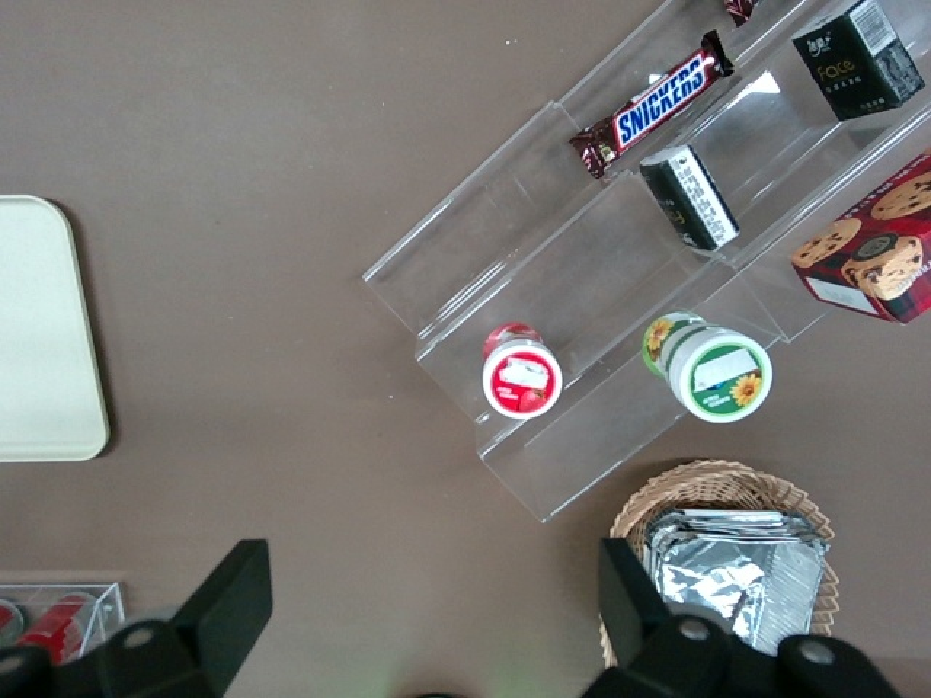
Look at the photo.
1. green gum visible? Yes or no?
Yes
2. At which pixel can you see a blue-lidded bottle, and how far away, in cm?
Not in the image
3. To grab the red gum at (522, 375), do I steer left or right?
Right
